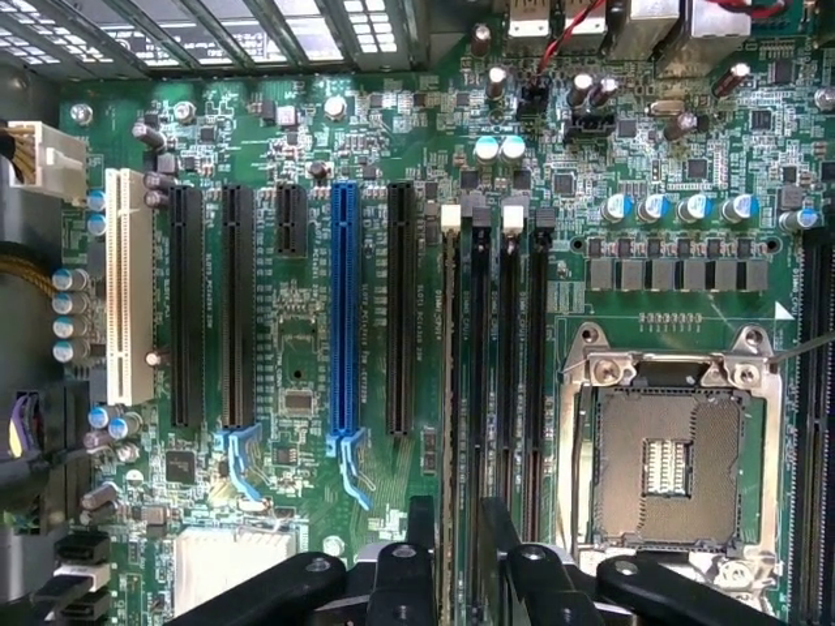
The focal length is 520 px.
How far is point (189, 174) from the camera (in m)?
0.197
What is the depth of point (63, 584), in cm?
19.2
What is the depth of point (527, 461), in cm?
18.7
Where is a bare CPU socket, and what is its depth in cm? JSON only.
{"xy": [666, 457], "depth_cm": 18.3}
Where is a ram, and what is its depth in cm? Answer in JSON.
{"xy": [452, 391], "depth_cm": 18.4}
